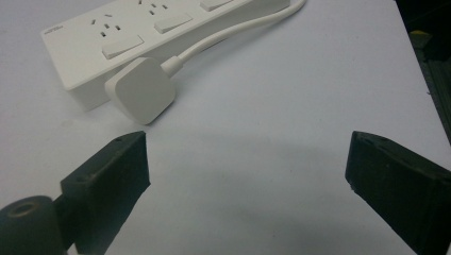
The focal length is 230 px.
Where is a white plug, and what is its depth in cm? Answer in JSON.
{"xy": [140, 89], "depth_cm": 15.0}
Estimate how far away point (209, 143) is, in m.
0.156
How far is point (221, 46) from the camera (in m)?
0.214
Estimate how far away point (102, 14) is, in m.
0.210
